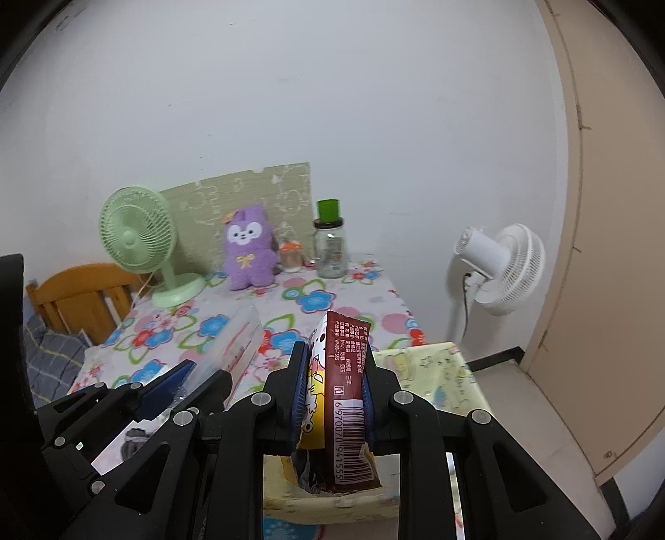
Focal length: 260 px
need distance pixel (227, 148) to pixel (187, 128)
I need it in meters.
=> Best guess: 0.147 meters.
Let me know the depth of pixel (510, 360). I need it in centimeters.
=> About 114.2 centimeters from the camera.
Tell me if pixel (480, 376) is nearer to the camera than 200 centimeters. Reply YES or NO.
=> YES
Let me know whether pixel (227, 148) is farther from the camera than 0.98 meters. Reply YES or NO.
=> NO
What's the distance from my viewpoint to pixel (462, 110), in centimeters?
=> About 56.8 centimeters.
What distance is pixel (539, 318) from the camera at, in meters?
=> Around 0.939 meters.
